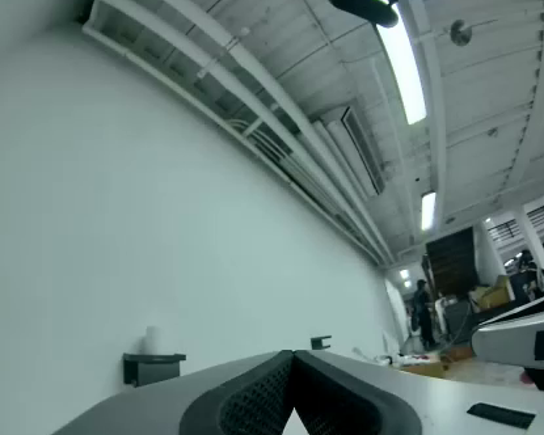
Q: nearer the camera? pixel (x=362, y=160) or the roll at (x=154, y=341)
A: The roll at (x=154, y=341) is the nearer one.
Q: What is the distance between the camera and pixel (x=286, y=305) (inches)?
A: 44.9 in, roughly.
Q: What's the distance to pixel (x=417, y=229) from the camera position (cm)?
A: 339.1 cm, roughly.
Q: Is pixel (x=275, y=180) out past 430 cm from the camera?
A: No.
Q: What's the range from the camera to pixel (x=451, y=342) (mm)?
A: About 2276 mm from the camera.
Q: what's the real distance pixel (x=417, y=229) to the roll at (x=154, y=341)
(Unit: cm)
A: ~437.4 cm
